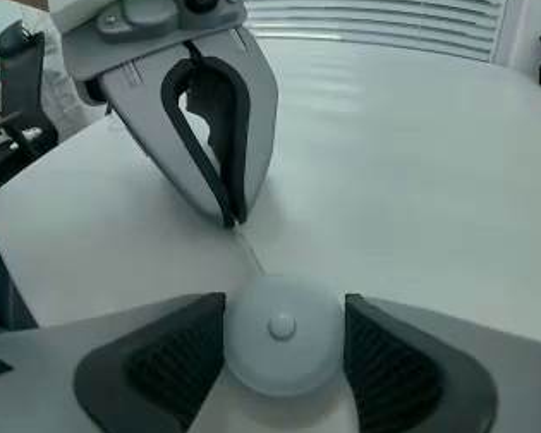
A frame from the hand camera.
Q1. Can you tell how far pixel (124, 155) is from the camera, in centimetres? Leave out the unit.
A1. 22.7

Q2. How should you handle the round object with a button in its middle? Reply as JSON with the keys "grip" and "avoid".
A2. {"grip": "hold it by its sides with gentle, even pressure", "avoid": "pressing the centre button by accident or jerking the thin strip"}

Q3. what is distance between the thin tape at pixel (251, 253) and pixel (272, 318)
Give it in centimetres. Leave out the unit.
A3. 4.6

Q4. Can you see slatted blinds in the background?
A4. Yes, there are slatted blinds at the top of the view.

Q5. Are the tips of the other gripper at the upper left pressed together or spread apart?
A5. The tips of the other gripper are pressed together.

